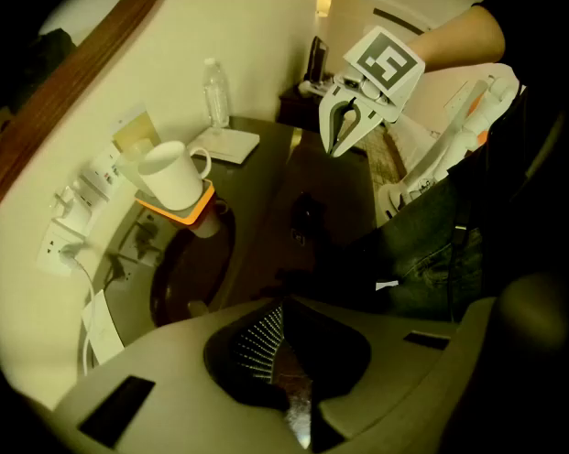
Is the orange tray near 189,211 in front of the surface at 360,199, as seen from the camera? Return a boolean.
true
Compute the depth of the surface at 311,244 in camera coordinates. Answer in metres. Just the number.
0.239
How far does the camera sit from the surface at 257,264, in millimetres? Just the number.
213
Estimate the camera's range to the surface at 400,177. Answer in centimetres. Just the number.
166.4
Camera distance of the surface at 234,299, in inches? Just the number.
7.3
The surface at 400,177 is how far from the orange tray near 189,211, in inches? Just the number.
98.4
